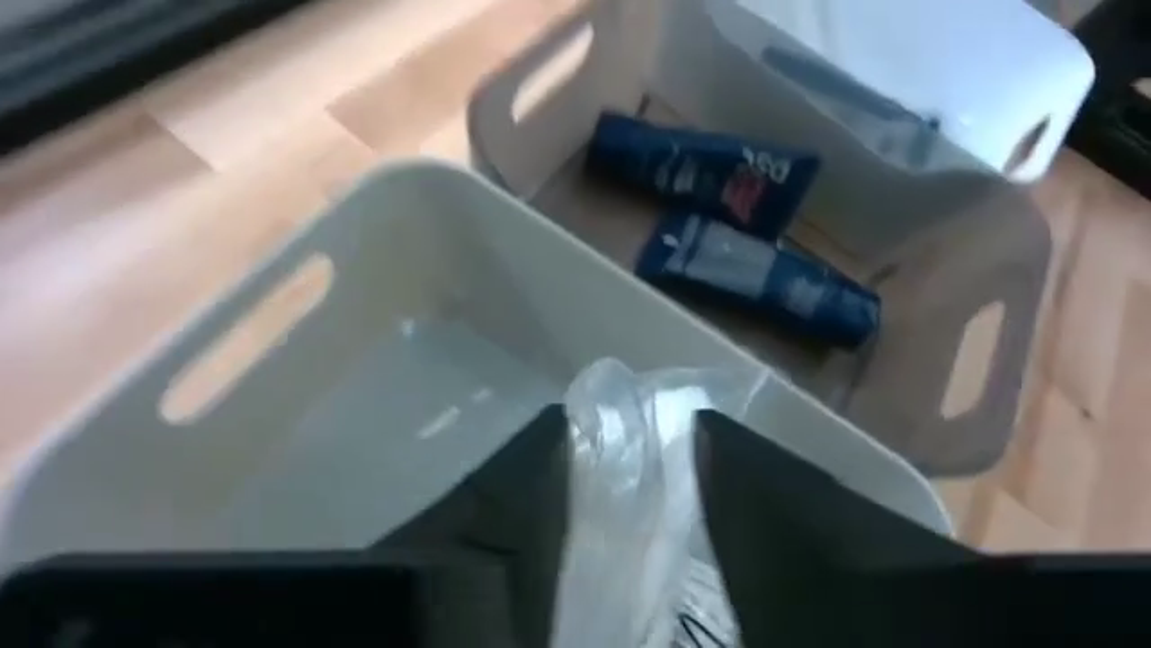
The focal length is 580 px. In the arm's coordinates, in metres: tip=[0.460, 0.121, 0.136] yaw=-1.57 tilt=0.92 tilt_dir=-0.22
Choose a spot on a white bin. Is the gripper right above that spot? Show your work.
White bin: at (473, 305)
Where the gripper would land: (521, 545)
Offset right in the image ≈ -0.027 m
Offset up in the image ≈ 0.084 m
Image right, in the arm's axes = (cos(yaw), sin(yaw)) = (cos(-1.57), sin(-1.57)) = (0.001, -1.000)
Image up, in the arm's axes = (-sin(yaw), cos(yaw)) = (1.000, 0.001)
Move = offset right × image right + offset up × image up = -0.027 × (0.001, -1.000) + 0.084 × (1.000, 0.001) = (0.084, 0.027) m
Target = tip + move = (0.460, 0.121) + (0.084, 0.027) = (0.544, 0.148) m
Distance to move = √(0.084² + 0.027²) = 0.088 m
Lined up (within 0.02 m)? 0.088 ≥ 0.02, so no
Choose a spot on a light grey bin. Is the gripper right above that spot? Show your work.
Light grey bin: at (954, 254)
Where the gripper would land: (521, 545)
Offset right in the image ≈ 0.175 m
Offset up in the image ≈ 0.119 m
Image right, in the arm's axes = (cos(yaw), sin(yaw)) = (cos(-1.57), sin(-1.57)) = (0.001, -1.000)
Image up, in the arm's axes = (-sin(yaw), cos(yaw)) = (1.000, 0.001)
Move = offset right × image right + offset up × image up = 0.175 × (0.001, -1.000) + 0.119 × (1.000, 0.001) = (0.119, -0.175) m
Target = tip + move = (0.460, 0.121) + (0.119, -0.175) = (0.579, -0.054) m
Distance to move = √(0.119² + (-0.175)²) = 0.212 m
Lined up (within 0.02 m)? 0.212 ≥ 0.02, so no
